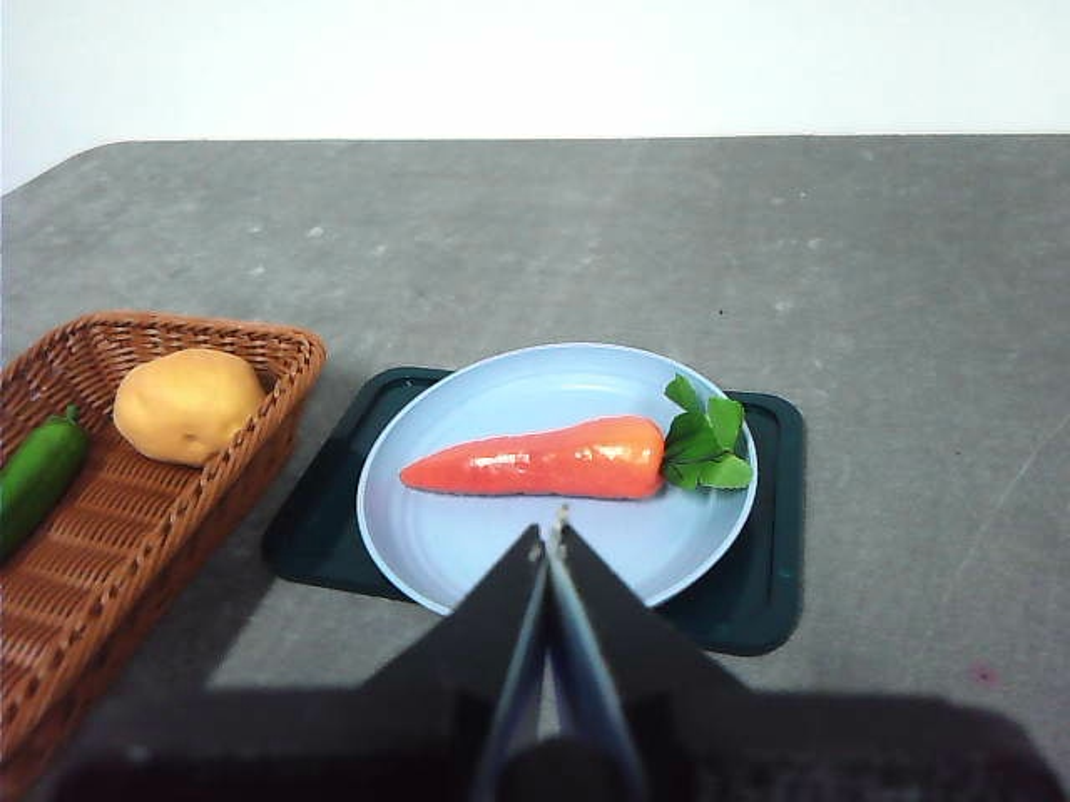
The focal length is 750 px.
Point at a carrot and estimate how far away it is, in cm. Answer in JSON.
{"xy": [604, 458], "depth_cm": 36.4}
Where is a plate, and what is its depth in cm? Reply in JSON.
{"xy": [432, 542], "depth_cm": 37.7}
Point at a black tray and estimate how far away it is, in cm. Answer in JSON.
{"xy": [741, 610], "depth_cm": 33.2}
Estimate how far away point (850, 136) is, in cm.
69.0
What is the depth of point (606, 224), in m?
0.62
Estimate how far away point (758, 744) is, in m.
0.05
